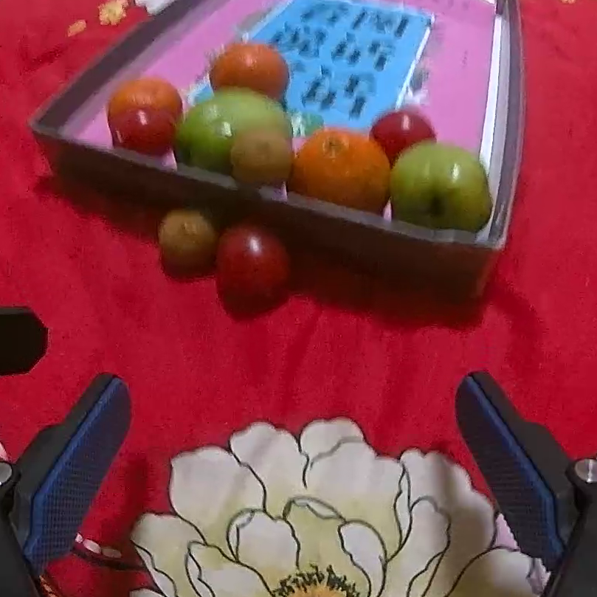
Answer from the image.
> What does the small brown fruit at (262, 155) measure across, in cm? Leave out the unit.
2.2
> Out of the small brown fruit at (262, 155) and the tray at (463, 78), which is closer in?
small brown fruit
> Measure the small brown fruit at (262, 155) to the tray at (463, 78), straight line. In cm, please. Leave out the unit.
16.5
